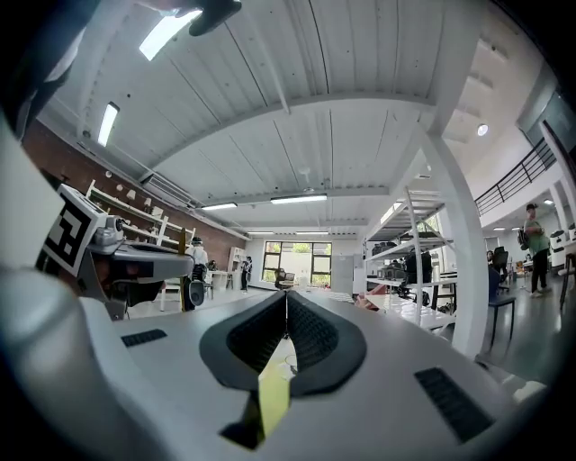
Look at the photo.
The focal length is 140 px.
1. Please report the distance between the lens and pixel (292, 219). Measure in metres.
4.766
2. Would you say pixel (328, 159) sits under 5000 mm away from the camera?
Yes
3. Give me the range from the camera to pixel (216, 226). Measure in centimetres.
496.6
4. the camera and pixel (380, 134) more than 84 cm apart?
Yes
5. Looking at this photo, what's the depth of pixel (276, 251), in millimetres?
5196
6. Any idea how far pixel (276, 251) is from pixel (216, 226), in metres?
2.588
